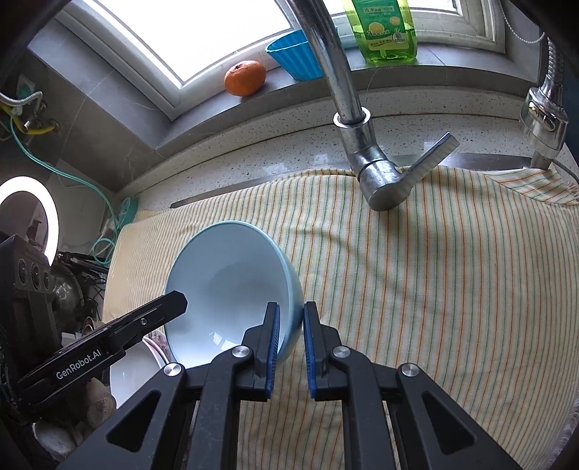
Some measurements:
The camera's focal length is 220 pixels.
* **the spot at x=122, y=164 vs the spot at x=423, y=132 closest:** spot at x=423, y=132
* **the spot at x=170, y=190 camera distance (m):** 0.46
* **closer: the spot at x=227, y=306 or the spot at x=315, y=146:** spot at x=227, y=306
